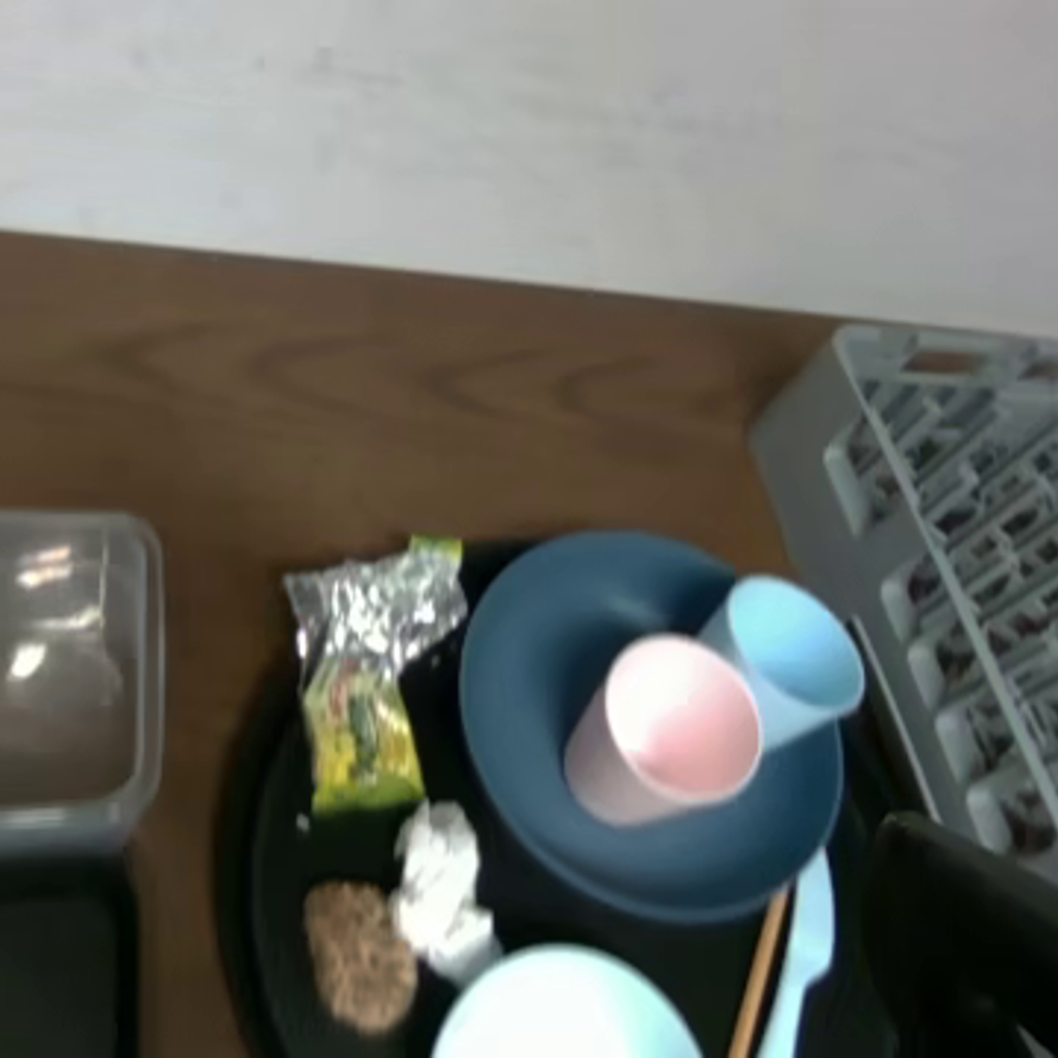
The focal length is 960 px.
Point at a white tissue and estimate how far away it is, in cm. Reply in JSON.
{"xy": [442, 924], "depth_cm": 40.3}
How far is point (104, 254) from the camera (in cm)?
62.6
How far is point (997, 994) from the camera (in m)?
0.07
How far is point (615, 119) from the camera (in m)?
0.59
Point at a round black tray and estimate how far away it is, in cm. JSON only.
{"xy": [283, 850], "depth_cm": 44.1}
